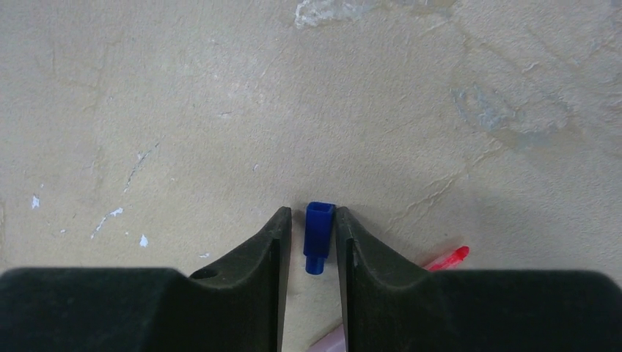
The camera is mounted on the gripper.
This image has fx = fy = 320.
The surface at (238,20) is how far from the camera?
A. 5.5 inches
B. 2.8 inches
A. 5.5 inches
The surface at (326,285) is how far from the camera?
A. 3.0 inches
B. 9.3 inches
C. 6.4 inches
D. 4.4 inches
C. 6.4 inches
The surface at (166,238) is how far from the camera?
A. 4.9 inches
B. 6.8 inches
B. 6.8 inches
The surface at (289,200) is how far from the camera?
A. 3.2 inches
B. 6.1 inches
B. 6.1 inches
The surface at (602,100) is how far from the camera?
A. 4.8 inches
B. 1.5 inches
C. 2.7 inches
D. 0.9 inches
A. 4.8 inches
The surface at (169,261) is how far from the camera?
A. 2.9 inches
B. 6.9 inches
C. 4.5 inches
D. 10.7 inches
B. 6.9 inches
